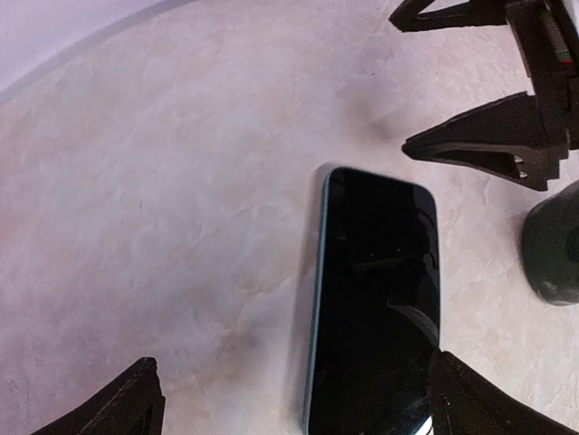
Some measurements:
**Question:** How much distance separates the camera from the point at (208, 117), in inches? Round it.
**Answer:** Around 7 inches.

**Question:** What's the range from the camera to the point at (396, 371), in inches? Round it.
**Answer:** Around 6 inches.

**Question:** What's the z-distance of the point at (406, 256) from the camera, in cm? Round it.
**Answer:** Around 16 centimetres.

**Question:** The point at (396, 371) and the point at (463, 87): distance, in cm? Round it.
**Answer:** Around 24 centimetres.

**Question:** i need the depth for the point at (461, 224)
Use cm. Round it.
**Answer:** Around 19 centimetres.

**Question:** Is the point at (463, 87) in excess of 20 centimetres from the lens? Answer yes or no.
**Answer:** Yes.

